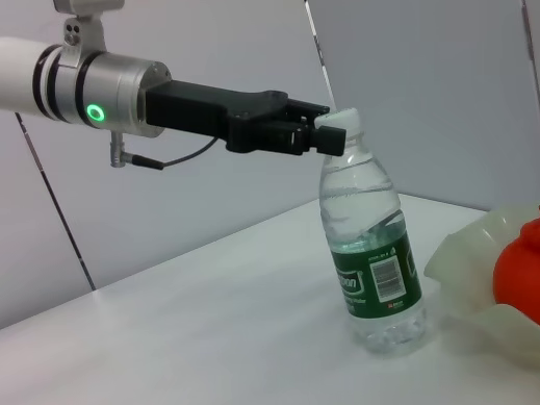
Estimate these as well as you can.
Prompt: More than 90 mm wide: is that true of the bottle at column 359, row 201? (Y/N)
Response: N

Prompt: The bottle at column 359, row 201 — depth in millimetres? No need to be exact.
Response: Roughly 449 mm.

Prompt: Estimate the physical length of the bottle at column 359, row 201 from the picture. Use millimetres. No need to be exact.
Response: 184 mm end to end.

